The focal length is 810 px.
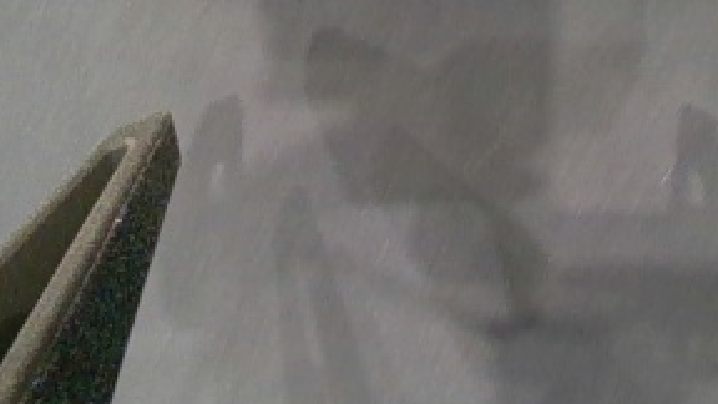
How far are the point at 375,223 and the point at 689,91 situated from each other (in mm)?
76

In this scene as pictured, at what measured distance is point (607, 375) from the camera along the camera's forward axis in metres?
0.193

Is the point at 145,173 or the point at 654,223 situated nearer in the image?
the point at 145,173

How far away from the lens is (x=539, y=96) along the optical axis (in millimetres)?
175

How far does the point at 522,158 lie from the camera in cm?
17.9

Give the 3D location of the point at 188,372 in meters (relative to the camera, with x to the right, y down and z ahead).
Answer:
(-0.040, 0.040, 0.195)

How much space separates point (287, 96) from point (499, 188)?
5.1 centimetres

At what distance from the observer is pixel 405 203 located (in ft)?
0.600

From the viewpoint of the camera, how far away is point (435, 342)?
192 millimetres

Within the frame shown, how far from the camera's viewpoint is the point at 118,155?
0.114 meters

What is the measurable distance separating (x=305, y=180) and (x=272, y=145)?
0.011 m

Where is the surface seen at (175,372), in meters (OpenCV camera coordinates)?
(-0.043, 0.040, 0.195)

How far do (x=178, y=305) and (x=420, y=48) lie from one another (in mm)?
81

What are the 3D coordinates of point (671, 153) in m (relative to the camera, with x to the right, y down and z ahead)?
(0.071, -0.011, 0.178)

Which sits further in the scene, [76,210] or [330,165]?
[330,165]

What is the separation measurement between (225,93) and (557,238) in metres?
0.081

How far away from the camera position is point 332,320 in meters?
0.191

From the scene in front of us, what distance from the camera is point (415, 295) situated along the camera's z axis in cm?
18.9

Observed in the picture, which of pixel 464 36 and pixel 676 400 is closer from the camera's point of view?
pixel 464 36

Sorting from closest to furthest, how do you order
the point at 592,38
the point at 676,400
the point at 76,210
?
1. the point at 76,210
2. the point at 592,38
3. the point at 676,400

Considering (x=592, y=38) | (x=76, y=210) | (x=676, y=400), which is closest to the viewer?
(x=76, y=210)

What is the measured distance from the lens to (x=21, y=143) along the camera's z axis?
0.594ft
